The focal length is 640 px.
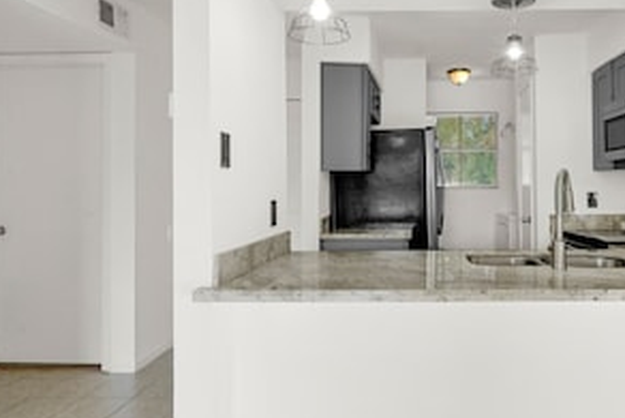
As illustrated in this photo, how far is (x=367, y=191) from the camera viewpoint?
4691mm

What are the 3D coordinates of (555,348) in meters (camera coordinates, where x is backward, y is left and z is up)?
(-2.08, -0.84, -0.48)

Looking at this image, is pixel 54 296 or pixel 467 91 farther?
pixel 467 91

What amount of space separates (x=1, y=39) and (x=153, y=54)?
881mm

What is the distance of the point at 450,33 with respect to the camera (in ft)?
15.4

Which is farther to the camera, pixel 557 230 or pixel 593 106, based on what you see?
pixel 593 106

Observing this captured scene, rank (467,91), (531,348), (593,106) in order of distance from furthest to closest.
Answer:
(467,91) > (593,106) > (531,348)

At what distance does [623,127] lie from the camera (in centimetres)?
371

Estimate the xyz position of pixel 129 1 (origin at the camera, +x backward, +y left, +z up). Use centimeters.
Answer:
(-425, 109, 128)

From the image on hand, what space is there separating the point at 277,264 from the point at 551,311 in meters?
1.07

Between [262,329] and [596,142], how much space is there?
3.27m

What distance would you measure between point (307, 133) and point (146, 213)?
1.20m

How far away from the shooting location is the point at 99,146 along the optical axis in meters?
4.44

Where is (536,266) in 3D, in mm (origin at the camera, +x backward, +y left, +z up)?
(-2319, -851, -219)

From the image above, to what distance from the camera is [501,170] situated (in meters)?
6.04

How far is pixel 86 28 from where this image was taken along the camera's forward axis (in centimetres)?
380

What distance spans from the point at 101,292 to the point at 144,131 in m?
1.09

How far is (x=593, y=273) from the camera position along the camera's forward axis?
81.7 inches

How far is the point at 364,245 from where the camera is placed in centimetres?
420

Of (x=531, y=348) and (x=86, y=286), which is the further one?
(x=86, y=286)

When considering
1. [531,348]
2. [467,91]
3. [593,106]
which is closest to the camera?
[531,348]

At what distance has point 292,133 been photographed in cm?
532

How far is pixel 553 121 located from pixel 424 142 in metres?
1.01
